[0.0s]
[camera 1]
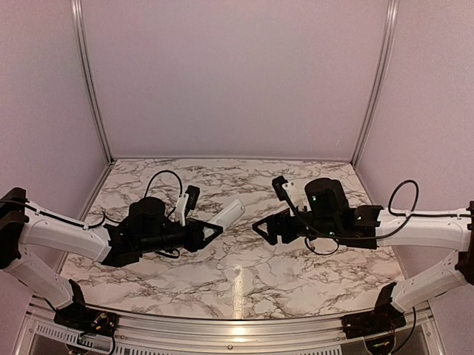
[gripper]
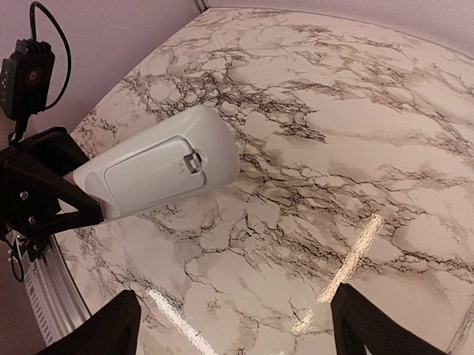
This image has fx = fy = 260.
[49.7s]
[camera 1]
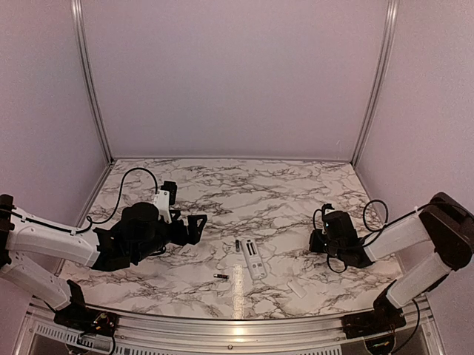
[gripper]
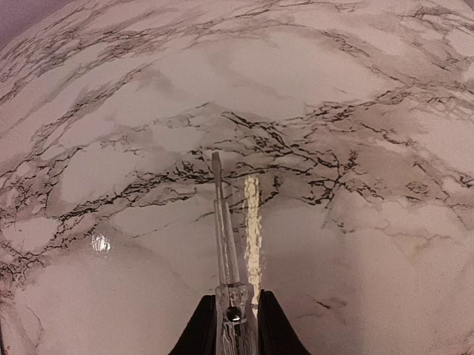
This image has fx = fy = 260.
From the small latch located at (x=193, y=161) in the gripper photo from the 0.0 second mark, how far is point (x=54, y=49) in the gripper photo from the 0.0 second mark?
Straight line: 63.9 cm.
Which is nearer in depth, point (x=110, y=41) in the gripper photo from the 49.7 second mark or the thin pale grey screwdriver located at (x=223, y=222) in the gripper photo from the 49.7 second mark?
That's the thin pale grey screwdriver located at (x=223, y=222) in the gripper photo from the 49.7 second mark.
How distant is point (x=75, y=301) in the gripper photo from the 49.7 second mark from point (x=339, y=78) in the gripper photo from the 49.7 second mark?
Just about 20.8 cm.
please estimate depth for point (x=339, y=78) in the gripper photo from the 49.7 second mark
Close to 14.3 cm.
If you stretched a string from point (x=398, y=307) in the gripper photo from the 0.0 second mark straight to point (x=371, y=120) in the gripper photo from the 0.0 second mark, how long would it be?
Close to 23.2 cm.
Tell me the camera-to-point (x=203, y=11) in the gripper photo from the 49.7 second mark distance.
20.3 cm.
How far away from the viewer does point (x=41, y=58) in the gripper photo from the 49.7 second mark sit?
About 25.1 cm from the camera.
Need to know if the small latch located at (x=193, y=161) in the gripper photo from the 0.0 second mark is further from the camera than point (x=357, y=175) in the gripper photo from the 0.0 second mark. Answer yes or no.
no
